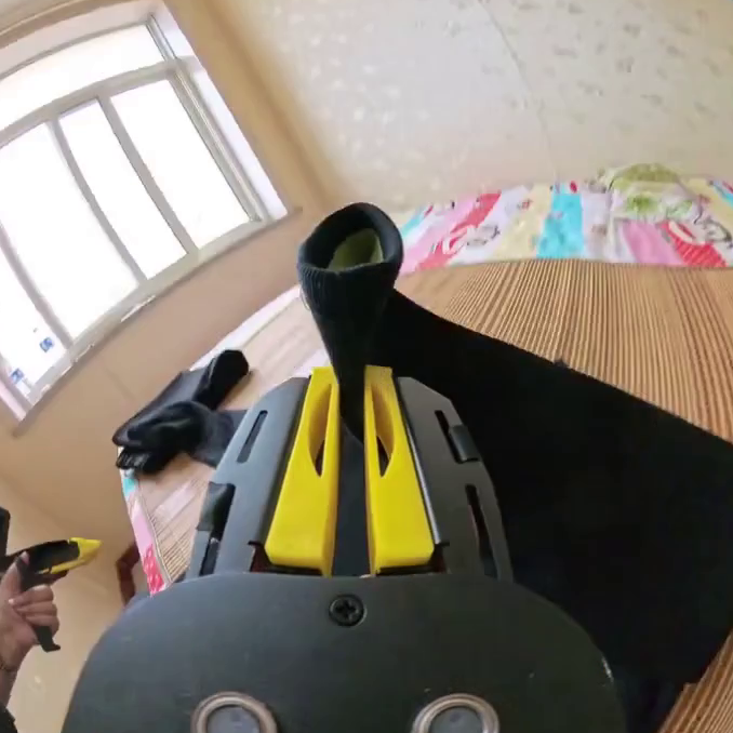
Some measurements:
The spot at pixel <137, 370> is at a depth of 51.8 inches.
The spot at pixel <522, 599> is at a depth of 1.7 inches.
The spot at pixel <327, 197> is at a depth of 76.0 inches.
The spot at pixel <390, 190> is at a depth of 65.1 inches.
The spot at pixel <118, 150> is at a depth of 43.5 inches.
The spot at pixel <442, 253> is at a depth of 36.2 inches.
